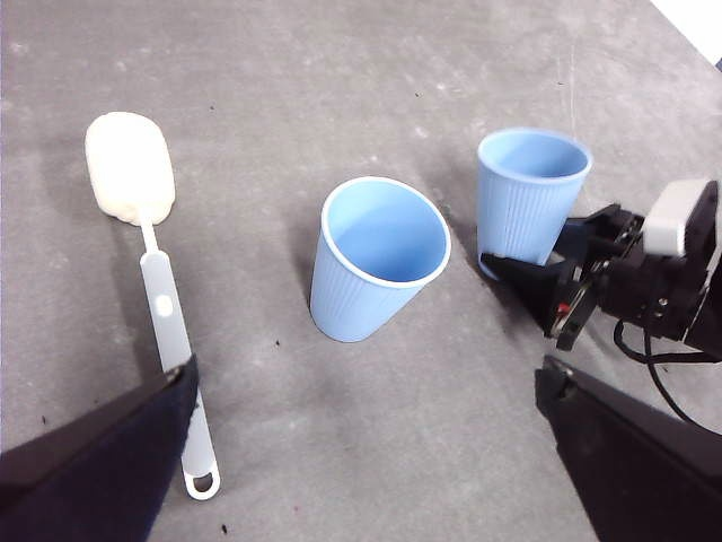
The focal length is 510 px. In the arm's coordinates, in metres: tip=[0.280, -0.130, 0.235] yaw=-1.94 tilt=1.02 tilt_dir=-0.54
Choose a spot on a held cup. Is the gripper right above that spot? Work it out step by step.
Held cup: pixel (530, 186)
Going straight down, the gripper lands at: (268, 533)
Error right in the picture ≈ 0.147 m
Error up in the picture ≈ 0.210 m
Picture right, in the arm's axes = (cos(yaw), sin(yaw)) = (cos(-1.94), sin(-1.94)) = (-0.361, -0.933)
Picture up, in the arm's axes = (-sin(yaw), cos(yaw)) = (0.933, -0.361)
Move = error right × picture right + error up × picture up = 0.147 × (-0.361, -0.933) + 0.210 × (0.933, -0.361) = (0.143, -0.213) m
Goal = tip + move = (0.280, -0.130) + (0.143, -0.213) = (0.423, -0.343) m
Distance to move = √(0.143² + (-0.213)²) = 0.257 m
Lined up (within 0.02 m)? 0.257 ≥ 0.02, so no
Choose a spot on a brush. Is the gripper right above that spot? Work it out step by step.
Brush: pixel (159, 306)
Going straight down, the gripper lands at: (268, 533)
Error right in the picture ≈ -0.090 m
Error up in the picture ≈ 0.126 m
Picture right, in the arm's axes = (cos(yaw), sin(yaw)) = (cos(-1.94), sin(-1.94)) = (-0.361, -0.933)
Picture up, in the arm's axes = (-sin(yaw), cos(yaw)) = (0.933, -0.361)
Move = error right × picture right + error up × picture up = -0.090 × (-0.361, -0.933) + 0.126 × (0.933, -0.361) = (0.150, 0.038) m
Goal = tip + move = (0.280, -0.130) + (0.150, 0.038) = (0.430, -0.092) m
Distance to move = √(0.150² + 0.038²) = 0.155 m
Lined up (within 0.02 m)? 0.155 ≥ 0.02, so no
